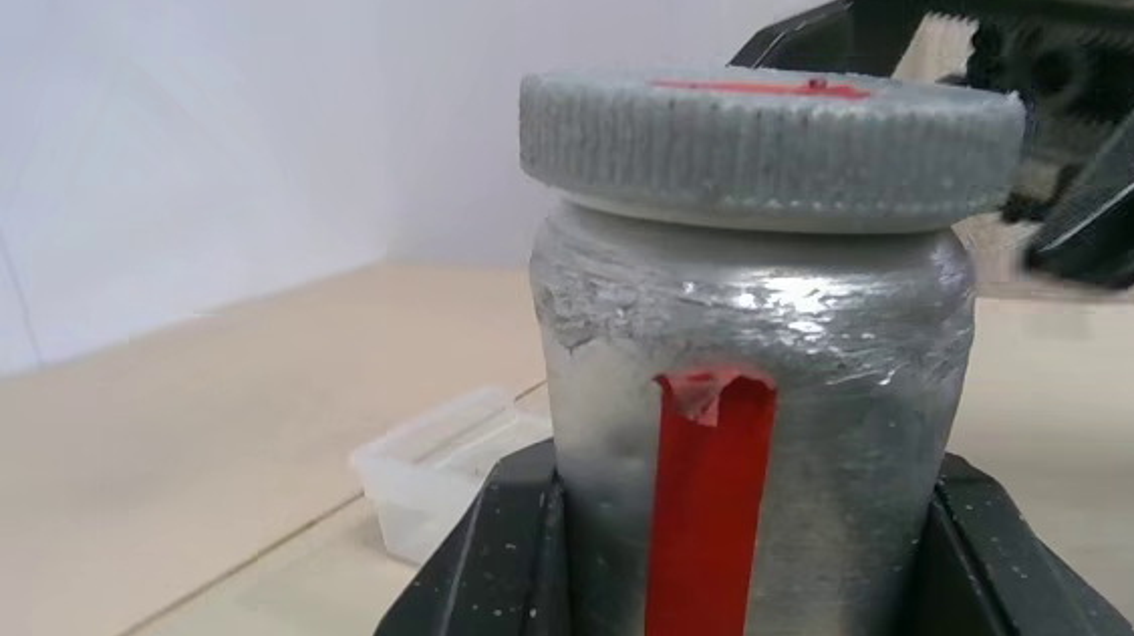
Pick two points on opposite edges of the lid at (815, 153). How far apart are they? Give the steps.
Physical size ≈ 4.2 cm
Opposite edges: (519, 136), (1016, 165)
Size in pixels = √((1016 - 519)² + (165 - 136)²) = 498 px
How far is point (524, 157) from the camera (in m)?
0.070
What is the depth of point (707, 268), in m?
0.064
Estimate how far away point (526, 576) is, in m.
0.067
